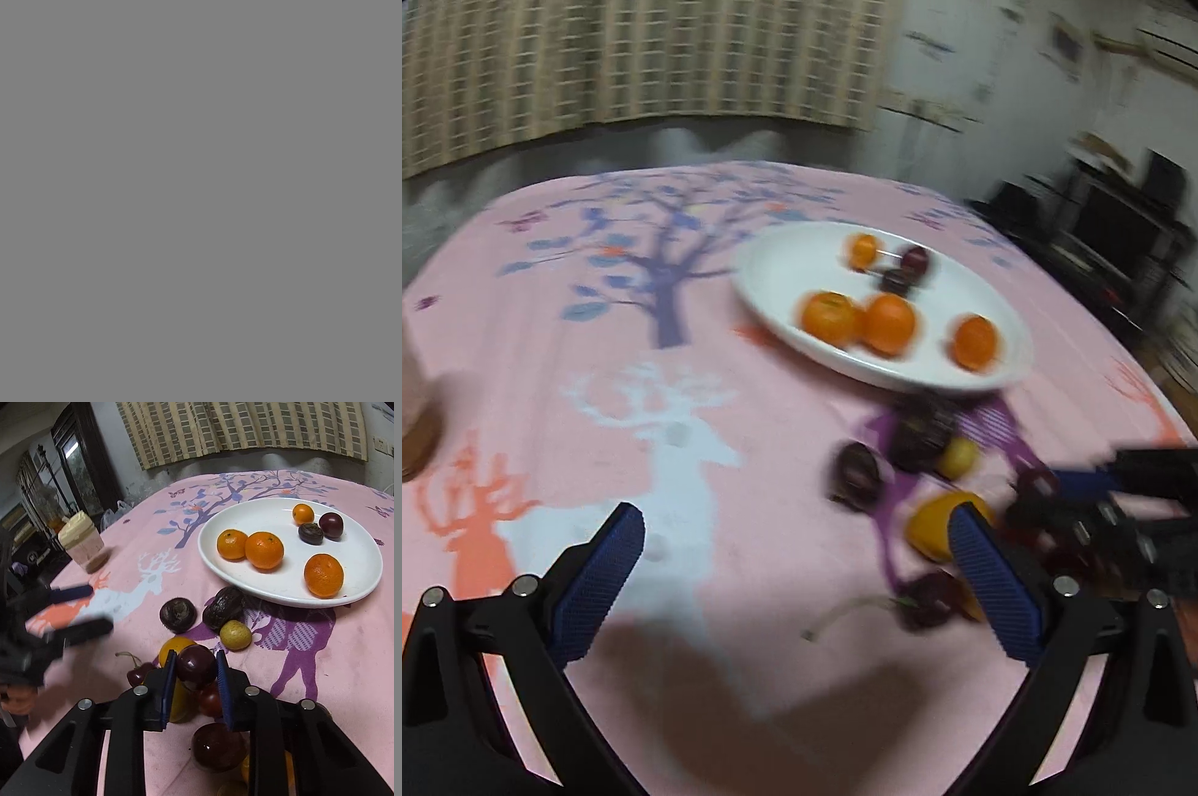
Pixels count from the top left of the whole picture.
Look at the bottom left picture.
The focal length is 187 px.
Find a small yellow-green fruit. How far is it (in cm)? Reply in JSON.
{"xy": [236, 635], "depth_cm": 15.0}
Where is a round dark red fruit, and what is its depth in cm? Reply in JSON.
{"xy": [196, 666], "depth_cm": 10.7}
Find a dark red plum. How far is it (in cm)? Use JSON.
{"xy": [330, 522], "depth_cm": 19.4}
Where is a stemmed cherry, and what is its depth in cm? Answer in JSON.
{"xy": [137, 674], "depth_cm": 14.5}
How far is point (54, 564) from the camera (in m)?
2.590
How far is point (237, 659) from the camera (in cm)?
15.7
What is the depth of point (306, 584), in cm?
16.5
